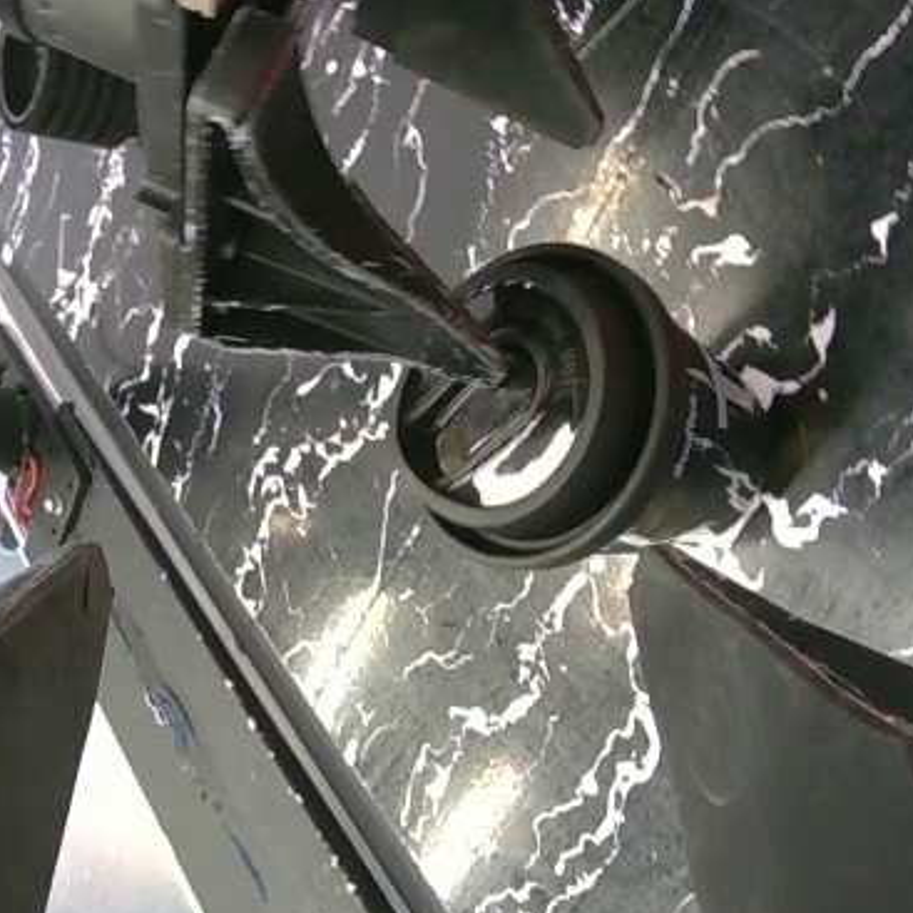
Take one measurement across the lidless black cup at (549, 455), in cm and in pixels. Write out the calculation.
Real size ~ 8.3 cm
Opposite edges: (463, 544), (677, 325)
Size in pixels = sqrt((677 - 463)**2 + (544 - 325)**2) = 306 px
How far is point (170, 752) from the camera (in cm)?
57.2
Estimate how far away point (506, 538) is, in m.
0.258
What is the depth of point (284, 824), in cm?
49.5
